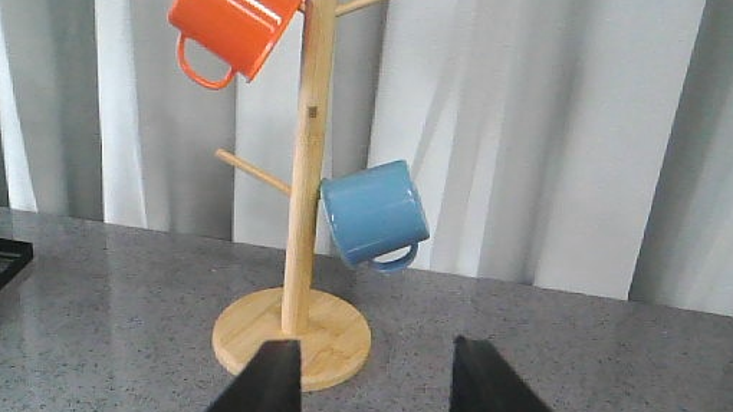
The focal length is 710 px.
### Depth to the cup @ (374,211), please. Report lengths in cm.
52.5cm.

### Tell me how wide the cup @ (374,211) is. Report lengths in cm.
Around 7.0cm, I'd say.

